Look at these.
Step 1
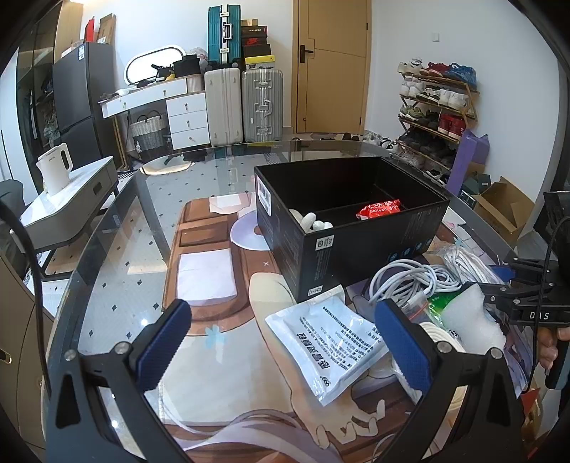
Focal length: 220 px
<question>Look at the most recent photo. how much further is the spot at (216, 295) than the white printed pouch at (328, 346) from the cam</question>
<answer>0.045 m</answer>
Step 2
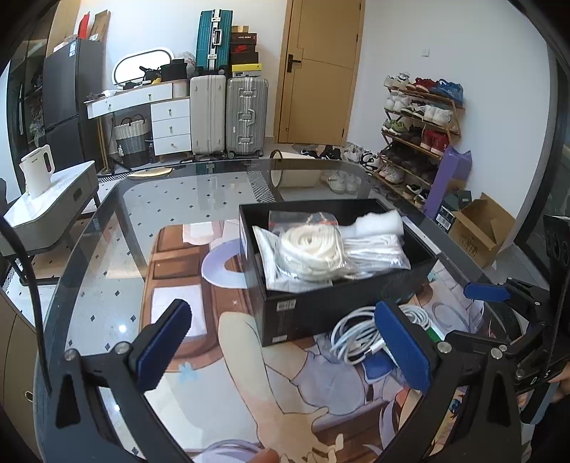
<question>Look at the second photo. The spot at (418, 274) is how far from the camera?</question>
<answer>0.178 m</answer>
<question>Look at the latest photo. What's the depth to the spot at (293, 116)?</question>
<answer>2.154 m</answer>
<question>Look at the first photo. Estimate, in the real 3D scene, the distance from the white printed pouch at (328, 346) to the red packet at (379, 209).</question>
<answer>0.164 m</answer>
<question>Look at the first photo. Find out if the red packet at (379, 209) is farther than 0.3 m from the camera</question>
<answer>no</answer>
